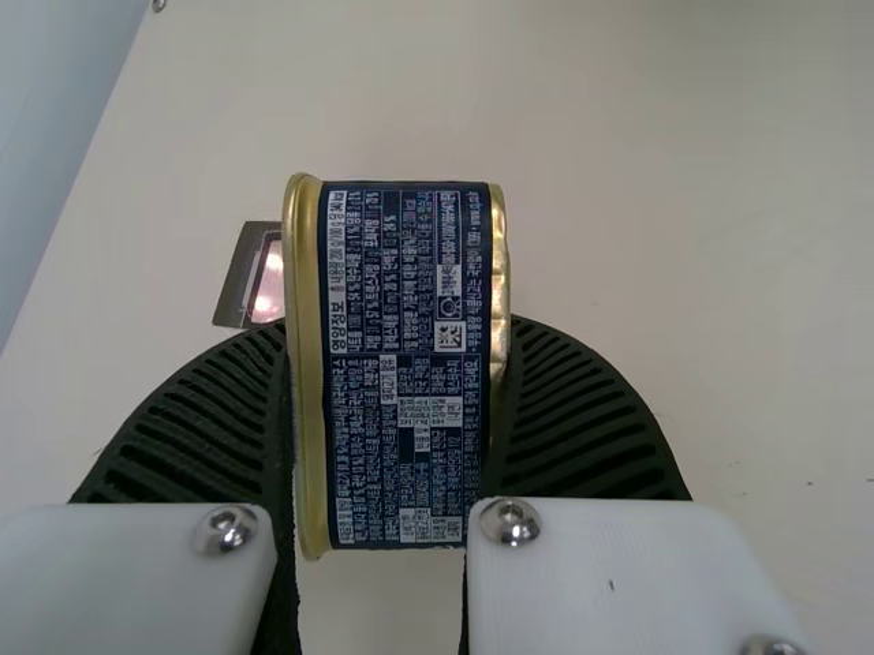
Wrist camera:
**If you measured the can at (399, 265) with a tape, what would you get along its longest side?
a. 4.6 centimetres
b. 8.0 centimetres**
b

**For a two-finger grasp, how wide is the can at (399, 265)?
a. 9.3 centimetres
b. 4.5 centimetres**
b

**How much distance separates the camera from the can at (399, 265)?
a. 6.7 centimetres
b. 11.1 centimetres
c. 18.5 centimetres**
b

